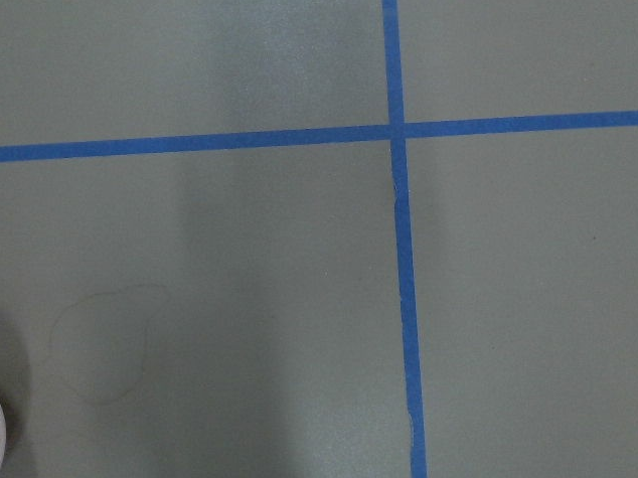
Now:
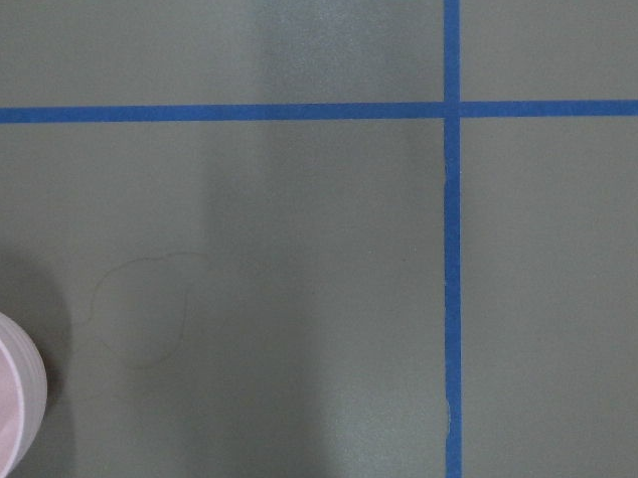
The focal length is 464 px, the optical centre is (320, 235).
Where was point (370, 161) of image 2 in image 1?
[322, 184]
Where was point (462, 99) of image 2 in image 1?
[406, 120]
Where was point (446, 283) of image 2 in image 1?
[402, 299]
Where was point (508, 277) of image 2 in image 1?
[460, 289]
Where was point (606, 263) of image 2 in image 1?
[551, 270]
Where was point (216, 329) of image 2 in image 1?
[178, 359]
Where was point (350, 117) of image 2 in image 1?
[300, 142]
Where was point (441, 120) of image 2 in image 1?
[387, 142]
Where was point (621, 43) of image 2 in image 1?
[551, 63]
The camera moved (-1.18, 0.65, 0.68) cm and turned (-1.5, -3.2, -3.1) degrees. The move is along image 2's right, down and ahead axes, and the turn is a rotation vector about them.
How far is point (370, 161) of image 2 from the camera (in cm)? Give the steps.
Same point in image 1: (322, 184)
Lens distortion: small
Corrected for the turn = (322, 184) rotated by (1.5, 3.2, 3.1) degrees = (351, 172)
Disparity in x = 351 - 370 = -19 px
Pixels from centre = 351 - 320 = 31 px
Depth = (focal length * move right - pixels from centre * move ahead) / disparity = (464 * (-1.18) - 31 * 0.68) / (-19) = (-547.52 - 21.08) / (-19) = -568.6 / (-19) = 29.9 cm
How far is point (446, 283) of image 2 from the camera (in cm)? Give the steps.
Same point in image 1: (402, 299)
Lens distortion: small
Corrected for the turn = (402, 299) rotated by (1.5, 3.2, 3.1) degrees = (425, 292)
Disparity in x = 425 - 446 = -21 px
Pixels from centre = 425 - 320 = 105 px
Depth = (focal length * move right - pixels from centre * move ahead) / disparity = (464 * (-1.18) - 105 * 0.68) / (-21) = (-547.52 - 71.4) / (-21) = -618.92 / (-21) = 29.5 cm
